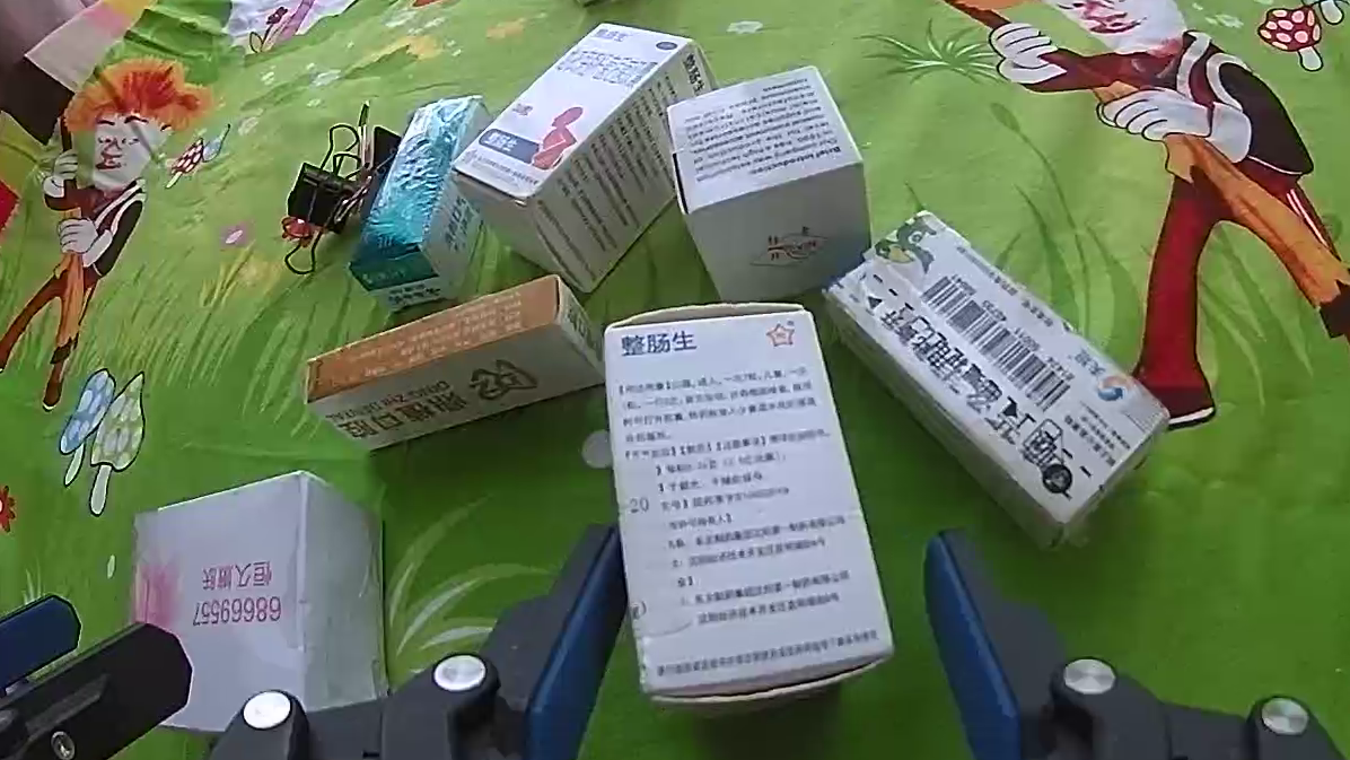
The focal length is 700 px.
Q: Let's figure out how wide the white medicine box near <770, 184> is.
A: approximately 0.040 m
Q: How far is the white medicine box near <770, 184> from where the picture was taken?
A: approximately 0.147 m
